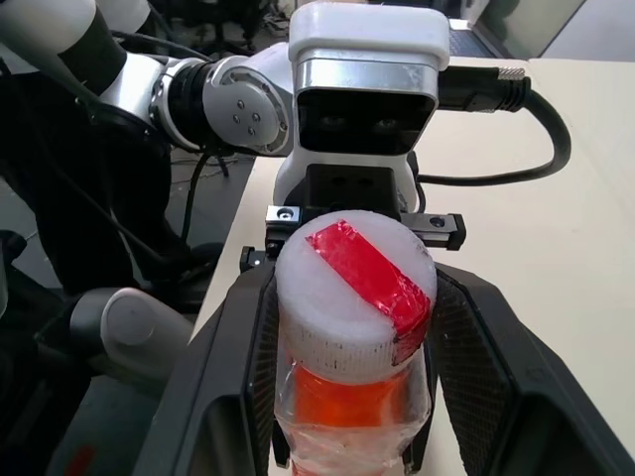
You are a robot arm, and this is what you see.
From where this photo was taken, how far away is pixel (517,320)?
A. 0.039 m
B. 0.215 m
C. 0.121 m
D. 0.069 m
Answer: D.
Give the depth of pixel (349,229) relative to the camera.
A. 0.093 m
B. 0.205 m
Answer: A.
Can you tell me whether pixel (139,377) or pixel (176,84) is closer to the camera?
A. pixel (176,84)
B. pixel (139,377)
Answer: A.
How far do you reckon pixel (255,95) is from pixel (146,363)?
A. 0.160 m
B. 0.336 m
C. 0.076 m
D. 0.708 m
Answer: B.
